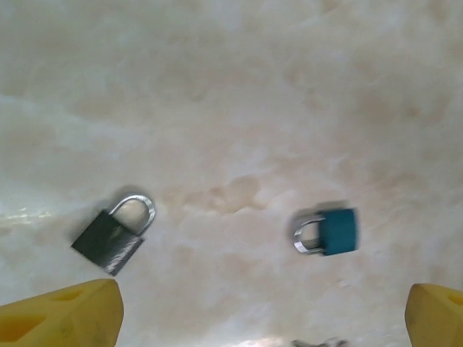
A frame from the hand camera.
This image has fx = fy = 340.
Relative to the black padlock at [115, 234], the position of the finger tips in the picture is lower.
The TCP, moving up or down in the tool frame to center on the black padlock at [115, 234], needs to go 5.1 cm down.
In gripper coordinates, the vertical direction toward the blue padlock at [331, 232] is down.
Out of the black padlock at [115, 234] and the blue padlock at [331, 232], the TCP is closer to the black padlock.
